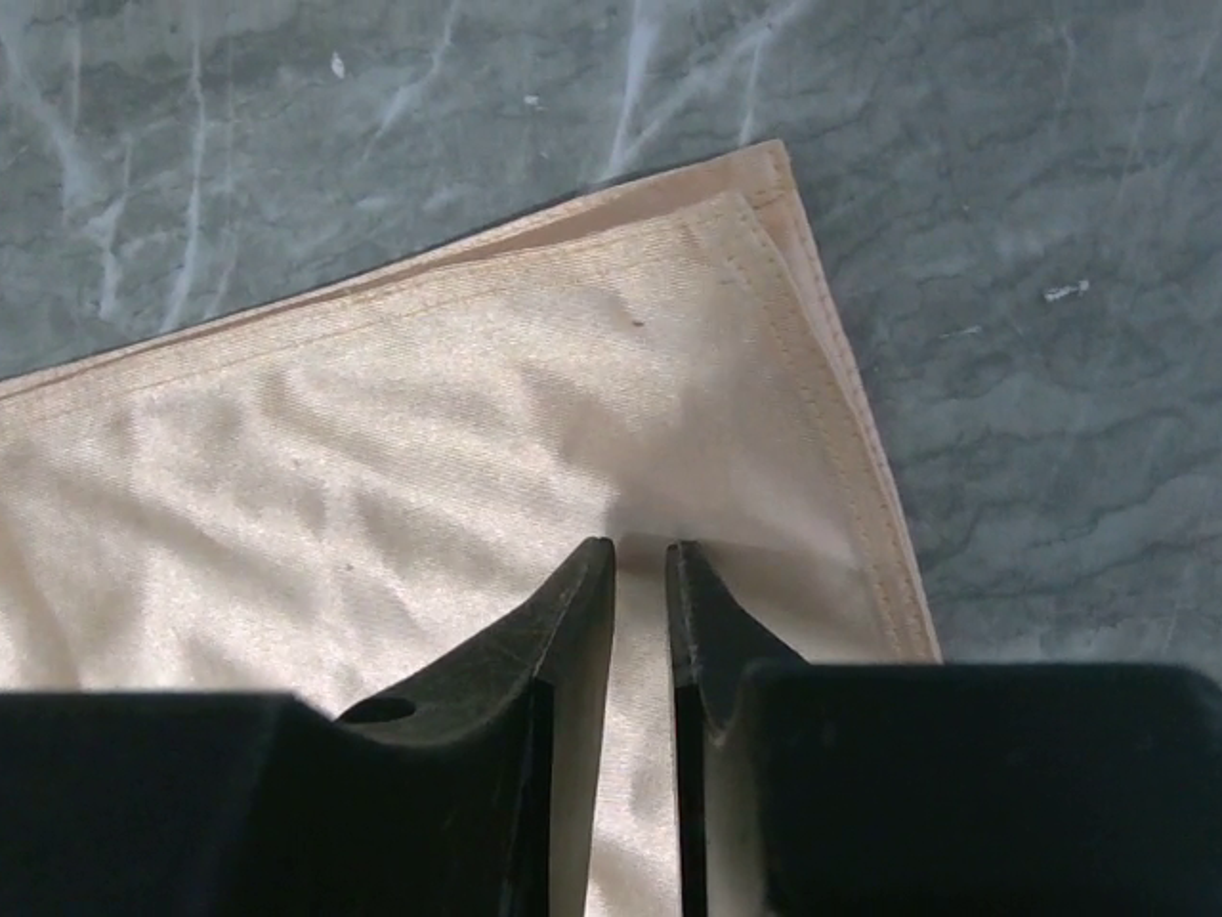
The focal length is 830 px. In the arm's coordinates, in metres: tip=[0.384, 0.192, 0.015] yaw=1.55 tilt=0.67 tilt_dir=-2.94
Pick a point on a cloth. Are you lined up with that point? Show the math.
Cloth: pixel (256, 501)
Going straight down, the gripper lands at: (648, 548)
Offset right in the image ≈ -0.078 m
Offset up in the image ≈ 0.006 m
Image right, in the arm's axes = (cos(yaw), sin(yaw)) = (cos(1.55), sin(1.55)) = (0.021, 1.000)
Image up, in the arm's axes = (-sin(yaw), cos(yaw)) = (-1.000, 0.021)
Move = offset right × image right + offset up × image up = -0.078 × (0.021, 1.000) + 0.006 × (-1.000, 0.021) = (-0.008, -0.078) m
Goal = tip + move = (0.384, 0.192) + (-0.008, -0.078) = (0.376, 0.114) m
Length of the move = √((-0.008)² + (-0.078)²) = 0.078 m
Lined up (within 0.02 m)? 0.078 ≥ 0.02, so no
